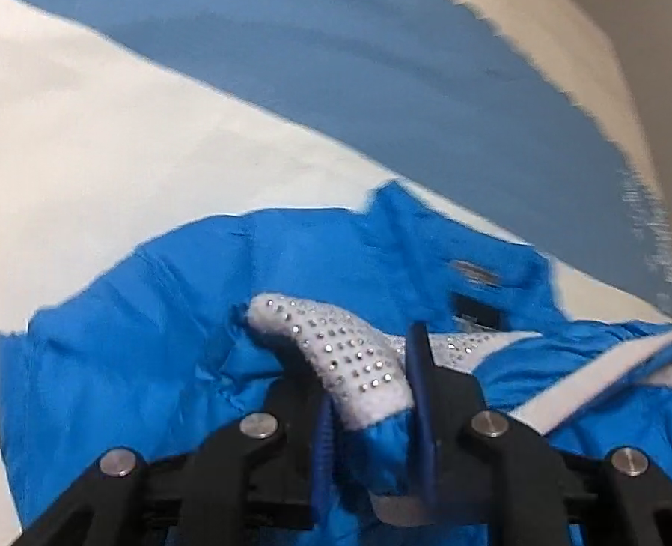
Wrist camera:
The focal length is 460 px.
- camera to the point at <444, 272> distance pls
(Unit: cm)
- 29.0 centimeters
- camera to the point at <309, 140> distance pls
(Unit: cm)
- 28.8 centimeters
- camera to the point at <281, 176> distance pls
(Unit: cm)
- 26.9 centimeters
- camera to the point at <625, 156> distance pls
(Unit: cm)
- 66.0 centimeters
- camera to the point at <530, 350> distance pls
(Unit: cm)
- 14.5 centimeters
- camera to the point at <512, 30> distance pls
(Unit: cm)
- 54.9 centimeters
